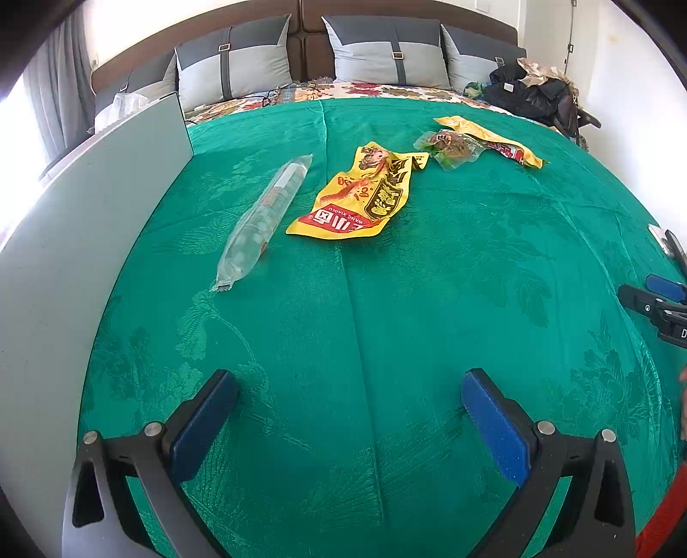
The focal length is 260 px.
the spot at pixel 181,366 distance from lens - 0.115 m.
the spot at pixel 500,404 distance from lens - 0.075 m.
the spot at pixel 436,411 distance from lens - 0.103 m.
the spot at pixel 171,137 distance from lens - 0.216 m.
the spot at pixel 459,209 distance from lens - 0.186 m.
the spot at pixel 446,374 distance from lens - 0.112 m.
